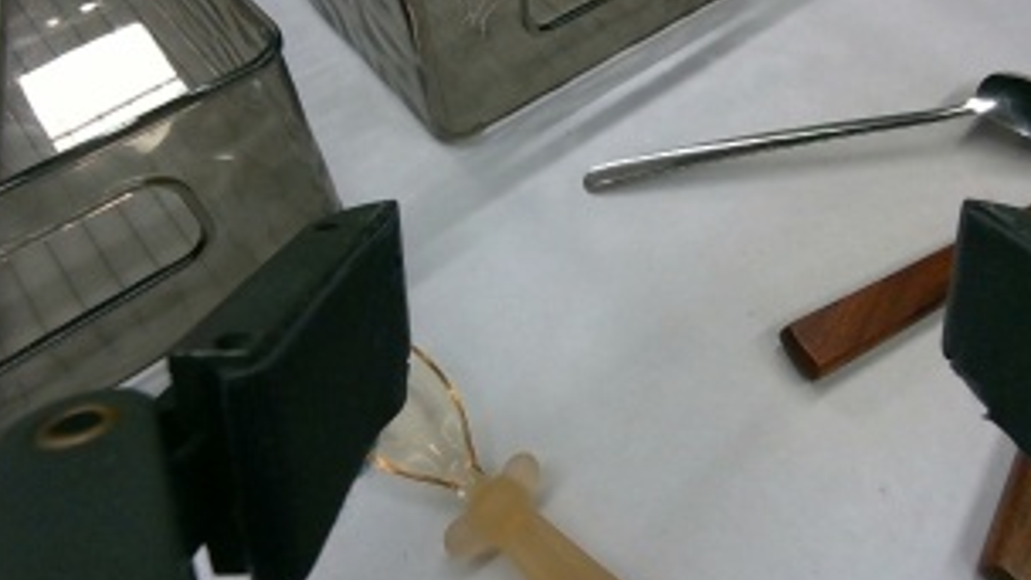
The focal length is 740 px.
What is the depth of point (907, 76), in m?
0.276
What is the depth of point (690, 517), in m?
0.178
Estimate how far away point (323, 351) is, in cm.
7.3
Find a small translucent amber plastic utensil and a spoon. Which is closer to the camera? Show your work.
Small translucent amber plastic utensil: at (422, 452), depth: about 18.5 cm
Spoon: at (1012, 100), depth: about 25.5 cm
Depths: 18.5 < 25.5
Answer: small translucent amber plastic utensil
